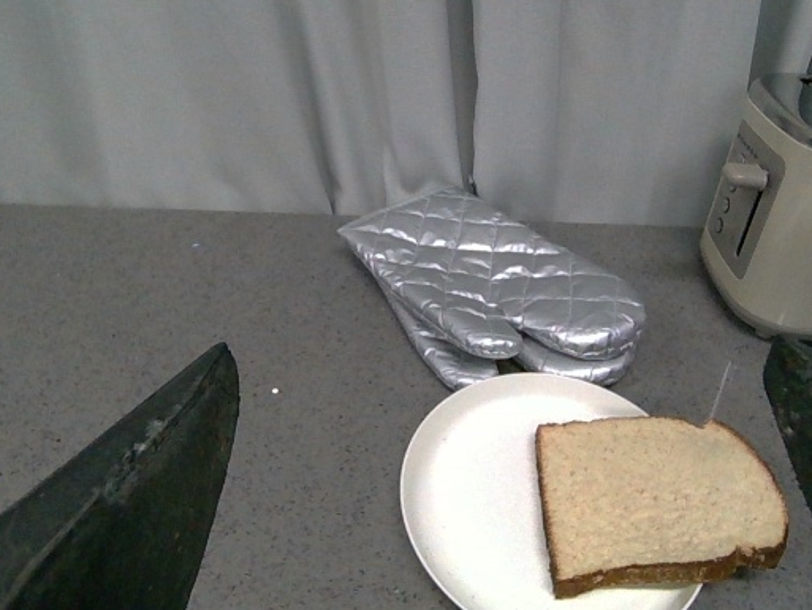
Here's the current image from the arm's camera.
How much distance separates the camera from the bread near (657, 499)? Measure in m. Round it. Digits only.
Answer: 0.37
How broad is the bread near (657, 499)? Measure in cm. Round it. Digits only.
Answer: 14
